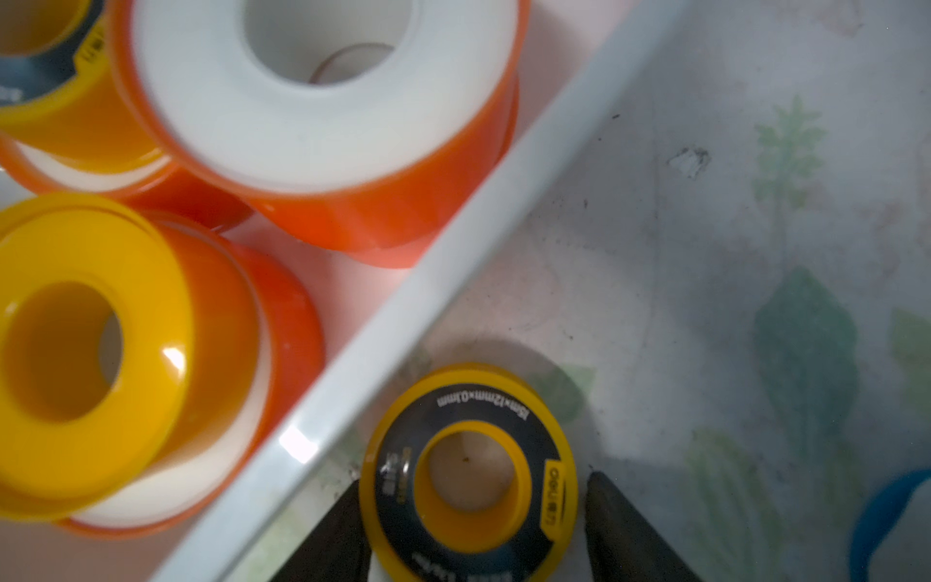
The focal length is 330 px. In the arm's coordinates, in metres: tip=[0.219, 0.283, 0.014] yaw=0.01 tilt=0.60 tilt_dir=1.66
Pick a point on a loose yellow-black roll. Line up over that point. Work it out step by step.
Loose yellow-black roll: pixel (483, 403)
Where the gripper would land: (471, 485)
Error right in the image ≈ 0.004 m
Error up in the image ≈ 0.024 m
Image right, in the arm's axes = (cos(yaw), sin(yaw)) = (cos(0.01), sin(0.01)) = (1.000, 0.010)
Image up, in the arm's axes = (-sin(yaw), cos(yaw)) = (-0.010, 1.000)
Move = error right × image right + error up × image up = 0.004 × (1.000, 0.010) + 0.024 × (-0.010, 1.000) = (0.004, 0.024) m
Target = tip + move = (0.219, 0.283) + (0.004, 0.024) = (0.223, 0.307) m
Length of the move = √(0.004² + 0.024²) = 0.024 m
Lined up to begin with (within 0.02 m)? 0.024 ≥ 0.02, so no
